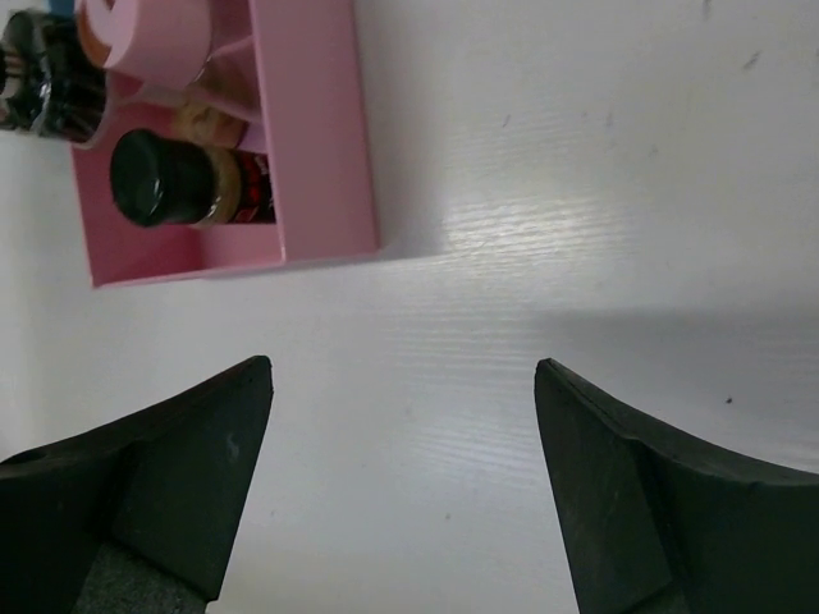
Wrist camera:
| end effector tip to the pink tray at <311, 134> distance | 139 millimetres |
